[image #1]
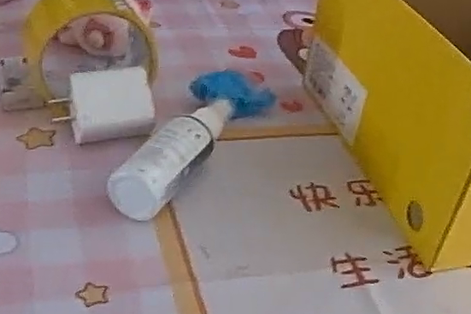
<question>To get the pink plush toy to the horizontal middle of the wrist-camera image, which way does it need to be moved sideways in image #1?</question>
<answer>right</answer>
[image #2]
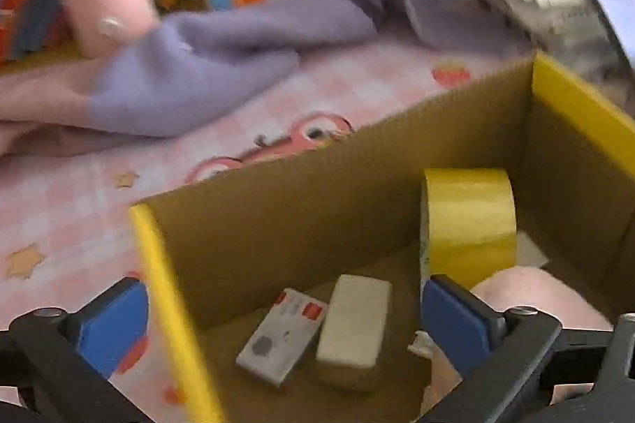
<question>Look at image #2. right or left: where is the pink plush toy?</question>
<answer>right</answer>
